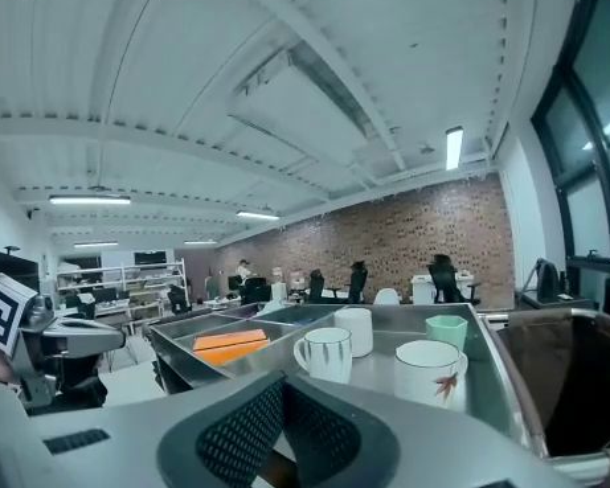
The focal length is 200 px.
What distance is the handled mug at x=327, y=355 from the camera at?
A. 0.29 metres B. 1.08 metres C. 0.15 metres D. 0.56 metres
A. 0.29 metres
Please give distance of the spot at x=216, y=250 from the handled mug at x=327, y=355.
A. 18.45 metres B. 5.79 metres C. 3.24 metres D. 10.33 metres
B. 5.79 metres
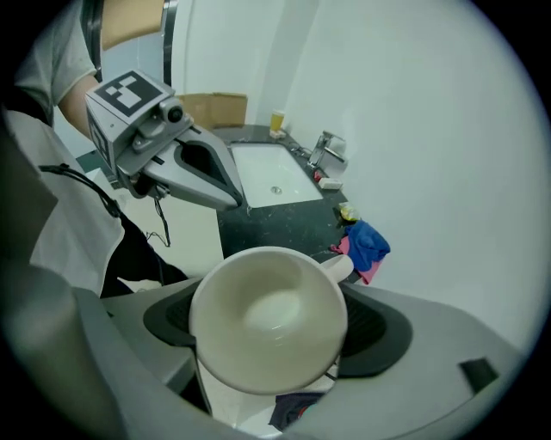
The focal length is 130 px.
What distance is the spot at x=262, y=143 from the camera at?
A. 1.26 metres B. 0.87 metres C. 0.60 metres
C. 0.60 metres
Please give distance of the spot at x=348, y=163 from the spot at x=319, y=148.
A. 0.14 metres B. 0.20 metres
A. 0.14 metres
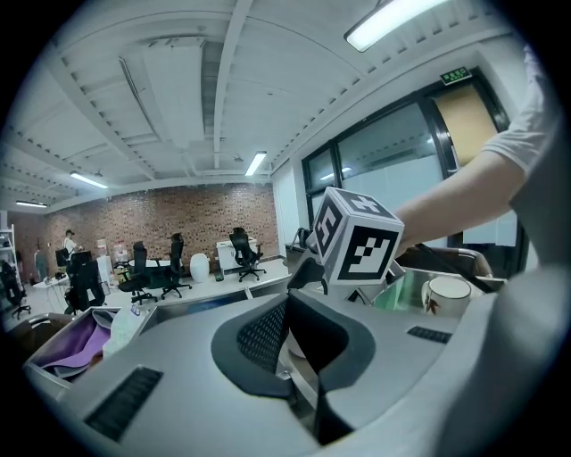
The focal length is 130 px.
What distance is the spot at x=256, y=226 from the camera at?
A. 1.95 metres B. 3.89 metres
B. 3.89 metres
Please give distance of the spot at x=256, y=226 from the spot at x=357, y=261.
A. 2.55 metres B. 1.67 metres C. 3.90 metres
C. 3.90 metres
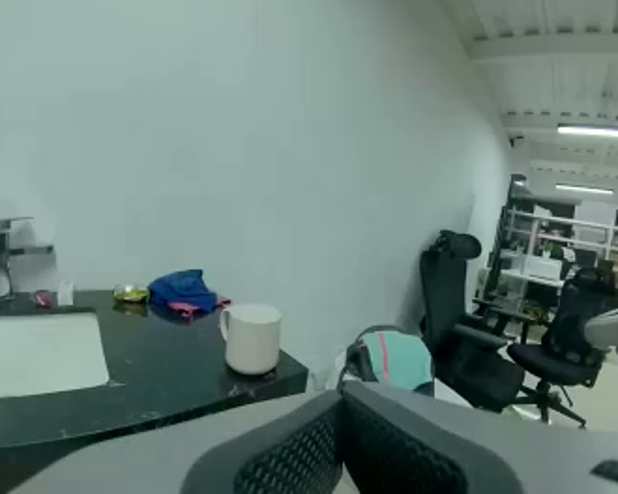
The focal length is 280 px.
What distance is the cup at x=251, y=339 from the camera at?
A. 0.20 metres B. 0.39 metres C. 0.75 metres
B. 0.39 metres
Please give distance of the spot at x=330, y=60 from the cup at x=251, y=339.
A. 1.06 metres B. 0.65 metres
A. 1.06 metres
